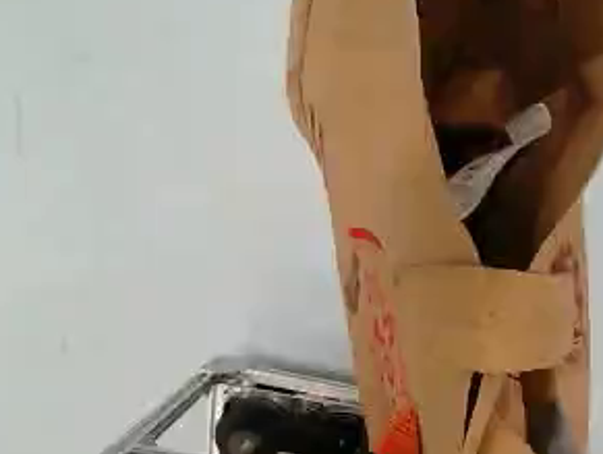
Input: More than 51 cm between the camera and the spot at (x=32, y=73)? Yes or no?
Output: yes
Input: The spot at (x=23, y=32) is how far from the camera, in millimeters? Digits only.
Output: 840
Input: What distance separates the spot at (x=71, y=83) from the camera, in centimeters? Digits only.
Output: 83.2
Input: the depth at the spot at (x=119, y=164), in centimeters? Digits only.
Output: 82.8
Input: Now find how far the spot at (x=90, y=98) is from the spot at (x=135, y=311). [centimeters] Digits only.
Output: 30.2
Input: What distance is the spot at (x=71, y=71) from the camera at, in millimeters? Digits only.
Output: 830
